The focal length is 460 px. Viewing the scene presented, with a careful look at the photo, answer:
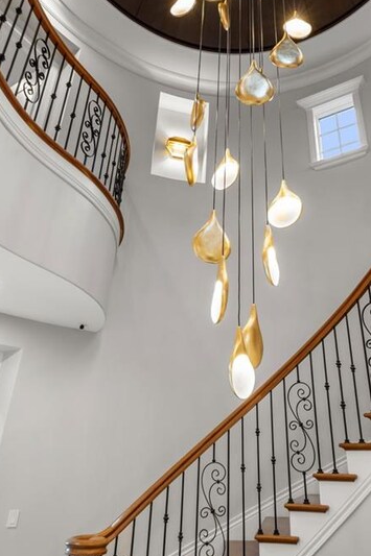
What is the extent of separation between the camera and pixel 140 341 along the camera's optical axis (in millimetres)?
4360

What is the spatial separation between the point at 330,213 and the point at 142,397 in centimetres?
269

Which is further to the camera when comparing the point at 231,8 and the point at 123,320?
the point at 231,8

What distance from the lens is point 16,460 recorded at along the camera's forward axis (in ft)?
11.6

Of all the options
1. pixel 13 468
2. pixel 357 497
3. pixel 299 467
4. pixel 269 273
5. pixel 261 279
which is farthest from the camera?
pixel 261 279

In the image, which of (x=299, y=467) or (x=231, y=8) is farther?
(x=231, y=8)

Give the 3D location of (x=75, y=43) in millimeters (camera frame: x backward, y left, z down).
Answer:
(-5030, 1190, -2605)

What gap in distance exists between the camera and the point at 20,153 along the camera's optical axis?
261 centimetres

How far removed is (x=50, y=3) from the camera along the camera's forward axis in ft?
16.0

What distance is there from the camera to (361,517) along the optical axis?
105 inches

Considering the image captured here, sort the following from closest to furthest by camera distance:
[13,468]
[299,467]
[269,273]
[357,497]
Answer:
[269,273], [357,497], [13,468], [299,467]

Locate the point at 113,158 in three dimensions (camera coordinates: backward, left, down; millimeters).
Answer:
(-4403, 673, -1165)

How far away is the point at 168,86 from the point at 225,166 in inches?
151

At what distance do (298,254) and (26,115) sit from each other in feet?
10.1

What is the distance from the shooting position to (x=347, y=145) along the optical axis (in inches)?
197

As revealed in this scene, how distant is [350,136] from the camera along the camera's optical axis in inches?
198

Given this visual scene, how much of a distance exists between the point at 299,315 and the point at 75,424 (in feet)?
7.57

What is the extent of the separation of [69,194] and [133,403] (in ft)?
6.66

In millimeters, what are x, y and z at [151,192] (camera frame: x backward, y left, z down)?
(-4914, 351, -935)

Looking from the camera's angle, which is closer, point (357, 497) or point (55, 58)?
point (357, 497)

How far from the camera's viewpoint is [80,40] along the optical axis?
509cm

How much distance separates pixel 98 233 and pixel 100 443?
5.93ft

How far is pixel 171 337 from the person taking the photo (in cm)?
451
